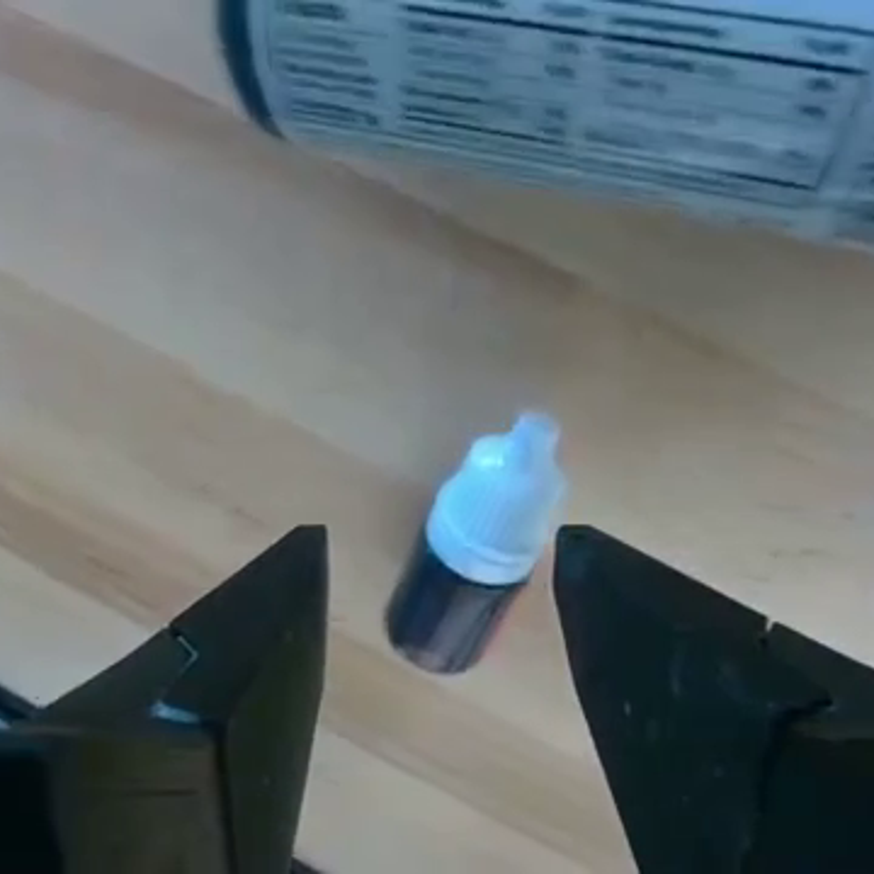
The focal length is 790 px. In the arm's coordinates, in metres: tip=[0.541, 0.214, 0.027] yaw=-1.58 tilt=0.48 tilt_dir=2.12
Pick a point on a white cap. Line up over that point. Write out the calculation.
White cap: at (472, 549)
Where the gripper would land: (470, 549)
Offset right in the picture: about 0.000 m
Offset up in the picture: about 0.000 m
Picture right, in the arm's axes = (cos(yaw), sin(yaw)) = (cos(-1.58), sin(-1.58)) = (-0.009, -1.000)
Picture up, in the arm's axes = (-sin(yaw), cos(yaw)) = (1.000, -0.009)
Move = offset right * picture right + offset up * picture up = 0.000 * (-0.009, -1.000) + 0.000 * (1.000, -0.009) = (0.000, 0.000) m
Target = tip + move = (0.541, 0.214) + (0.000, 0.000) = (0.541, 0.214) m
Distance to move = sqrt(0.000^2 + 0.000^2) = 0.000 m
Lined up before the move (within 0.02 m)? 0.000 < 0.02, so yes
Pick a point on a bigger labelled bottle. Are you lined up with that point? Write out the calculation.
Bigger labelled bottle: at (680, 110)
Where the gripper would land: (470, 549)
Offset right in the picture: about 0.016 m
Offset up in the picture: about 0.064 m
Picture right, in the arm's axes = (cos(yaw), sin(yaw)) = (cos(-1.58), sin(-1.58)) = (-0.009, -1.000)
Picture up, in the arm's axes = (-sin(yaw), cos(yaw)) = (1.000, -0.009)
Move = offset right * picture right + offset up * picture up = 0.016 * (-0.009, -1.000) + 0.064 * (1.000, -0.009) = (0.064, -0.017) m
Target = tip + move = (0.541, 0.214) + (0.064, -0.017) = (0.605, 0.197) m
Distance to move = sqrt(0.064^2 + (-0.017)^2) = 0.066 m
Lined up (within 0.02 m)? 0.066 >= 0.02, so no
